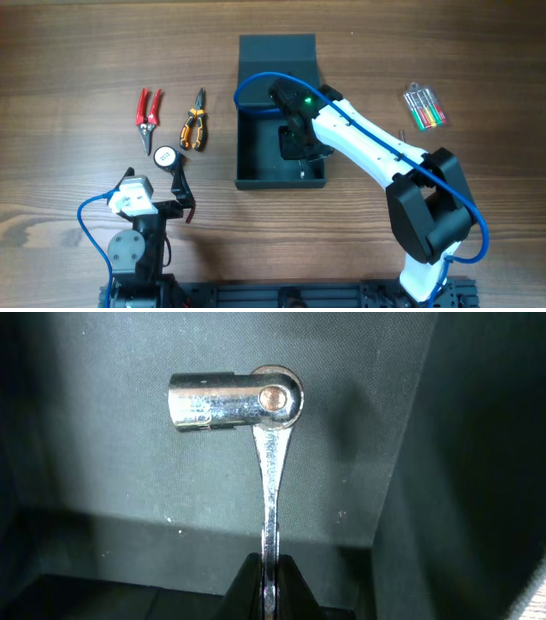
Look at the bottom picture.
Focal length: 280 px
Please verify whether the lens is less than 92 mm from the chrome socket wrench located at (x=234, y=400). Return a boolean.
=> True
How far into the scene is the point at (x=396, y=435), counting from the camera?
=> Around 124 mm
Using depth, how far is the chrome socket wrench located at (x=234, y=400) from the point at (x=451, y=506)?
=> Around 72 mm
Give me the range from the camera to the point at (x=460, y=374).
=> Around 87 mm
How far from the camera would you say the point at (x=243, y=458) is?
=> Around 133 mm
Guess how far the point at (x=260, y=339) is from the lens.
=> Around 113 mm
